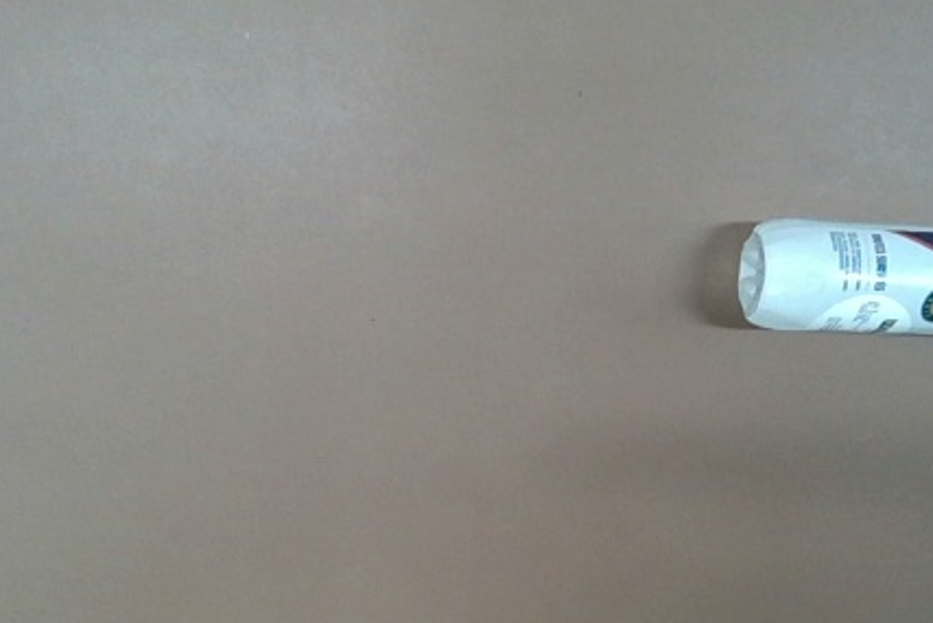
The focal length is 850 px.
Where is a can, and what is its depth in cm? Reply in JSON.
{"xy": [813, 274], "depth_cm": 54.7}
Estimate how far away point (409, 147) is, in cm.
60.0
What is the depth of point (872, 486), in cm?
65.2
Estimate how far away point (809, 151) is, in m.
0.597
